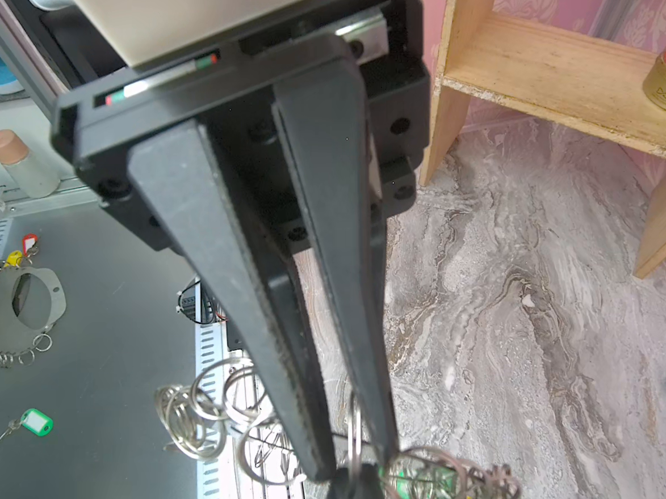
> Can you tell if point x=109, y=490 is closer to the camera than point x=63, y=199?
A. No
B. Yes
B
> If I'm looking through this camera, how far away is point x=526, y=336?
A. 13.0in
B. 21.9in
B
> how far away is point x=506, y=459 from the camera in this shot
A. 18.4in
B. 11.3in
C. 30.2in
A
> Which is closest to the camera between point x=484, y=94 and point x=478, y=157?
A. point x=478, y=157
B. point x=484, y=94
B
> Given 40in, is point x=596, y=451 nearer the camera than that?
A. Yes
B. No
A
